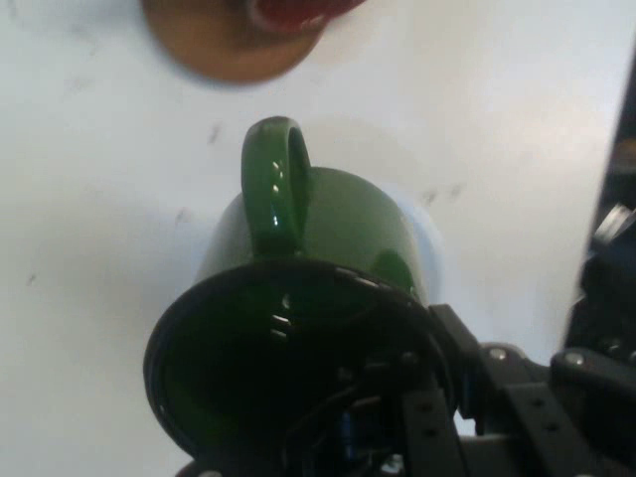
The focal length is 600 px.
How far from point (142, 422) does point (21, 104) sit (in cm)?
26.0

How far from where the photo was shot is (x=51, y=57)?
0.453 metres

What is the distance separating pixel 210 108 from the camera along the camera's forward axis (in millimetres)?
454

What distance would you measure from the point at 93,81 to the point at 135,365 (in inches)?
8.59

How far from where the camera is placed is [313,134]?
445mm

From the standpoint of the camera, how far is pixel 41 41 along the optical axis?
1.484ft

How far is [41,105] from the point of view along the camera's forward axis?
1.501 ft

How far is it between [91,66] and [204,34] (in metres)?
0.087

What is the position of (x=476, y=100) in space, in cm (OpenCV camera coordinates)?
(11.4, -9.9, 43.8)

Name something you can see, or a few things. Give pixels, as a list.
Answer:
- green mug (298,329)

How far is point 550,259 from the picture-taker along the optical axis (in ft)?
1.450

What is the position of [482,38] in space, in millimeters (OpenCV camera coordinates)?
(118, -144, 436)

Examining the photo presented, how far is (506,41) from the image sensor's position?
435mm

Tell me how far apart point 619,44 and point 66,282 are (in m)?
0.452

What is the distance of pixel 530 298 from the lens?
0.445 metres
